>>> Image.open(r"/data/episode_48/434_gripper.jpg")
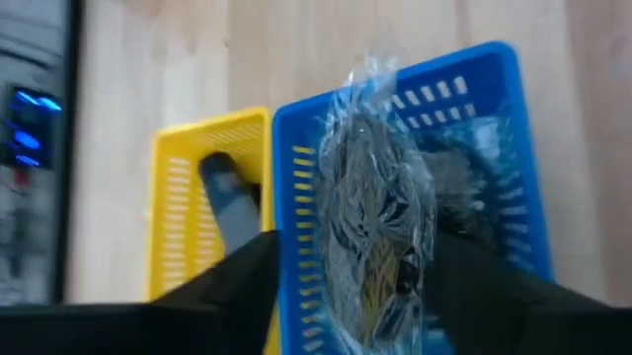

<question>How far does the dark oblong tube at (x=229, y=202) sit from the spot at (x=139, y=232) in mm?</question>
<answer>Just about 190 mm.</answer>
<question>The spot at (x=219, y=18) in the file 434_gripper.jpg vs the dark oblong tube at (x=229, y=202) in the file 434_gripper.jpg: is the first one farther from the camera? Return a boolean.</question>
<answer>true</answer>
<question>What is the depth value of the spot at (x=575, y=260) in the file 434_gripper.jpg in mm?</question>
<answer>It's about 143 mm away.</answer>
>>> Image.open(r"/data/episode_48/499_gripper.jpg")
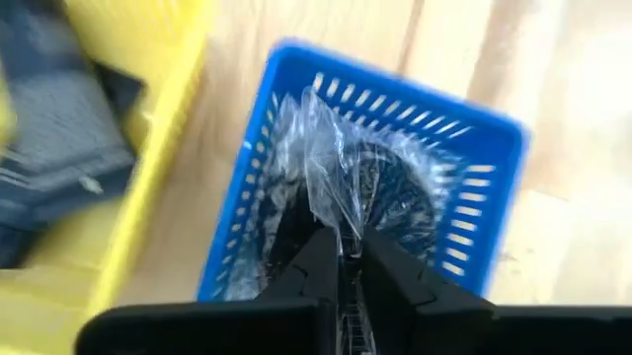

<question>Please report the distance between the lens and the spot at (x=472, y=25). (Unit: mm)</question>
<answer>The camera is 187 mm from the spot at (x=472, y=25).</answer>
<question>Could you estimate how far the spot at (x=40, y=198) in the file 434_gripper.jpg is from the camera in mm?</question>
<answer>The depth is 433 mm.</answer>
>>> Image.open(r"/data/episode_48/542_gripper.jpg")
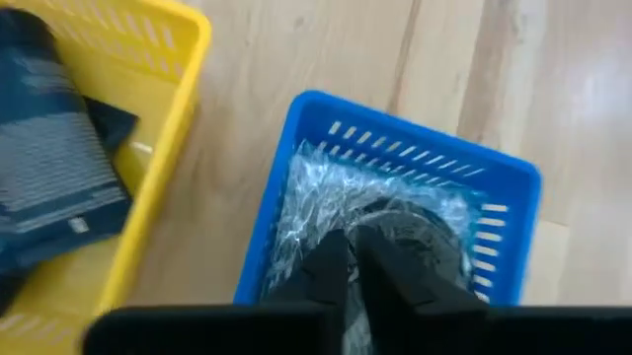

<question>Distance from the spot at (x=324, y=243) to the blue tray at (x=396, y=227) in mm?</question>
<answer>Around 54 mm, point to point.</answer>
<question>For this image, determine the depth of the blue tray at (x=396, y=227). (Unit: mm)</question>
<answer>Approximately 136 mm.</answer>
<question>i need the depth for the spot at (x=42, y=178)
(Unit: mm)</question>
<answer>It's about 127 mm away.</answer>
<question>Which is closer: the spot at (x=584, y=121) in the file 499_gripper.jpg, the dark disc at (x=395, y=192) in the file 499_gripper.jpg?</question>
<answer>Going with the dark disc at (x=395, y=192) in the file 499_gripper.jpg.</answer>
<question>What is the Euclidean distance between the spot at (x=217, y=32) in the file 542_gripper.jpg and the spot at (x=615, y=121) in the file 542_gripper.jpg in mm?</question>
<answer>Best guess: 269 mm.</answer>
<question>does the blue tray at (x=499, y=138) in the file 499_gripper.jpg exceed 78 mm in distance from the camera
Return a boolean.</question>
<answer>true</answer>
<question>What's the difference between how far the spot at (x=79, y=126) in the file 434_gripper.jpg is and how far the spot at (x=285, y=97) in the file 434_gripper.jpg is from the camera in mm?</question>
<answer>199 mm, approximately.</answer>
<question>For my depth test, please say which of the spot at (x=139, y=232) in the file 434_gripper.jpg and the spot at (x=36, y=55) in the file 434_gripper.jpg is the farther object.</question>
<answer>That would be the spot at (x=36, y=55) in the file 434_gripper.jpg.</answer>
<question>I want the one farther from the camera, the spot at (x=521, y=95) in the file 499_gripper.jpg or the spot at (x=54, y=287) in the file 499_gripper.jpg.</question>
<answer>Probably the spot at (x=521, y=95) in the file 499_gripper.jpg.</answer>
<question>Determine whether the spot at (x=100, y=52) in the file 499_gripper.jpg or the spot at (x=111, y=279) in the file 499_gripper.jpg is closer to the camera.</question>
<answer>Going with the spot at (x=111, y=279) in the file 499_gripper.jpg.</answer>
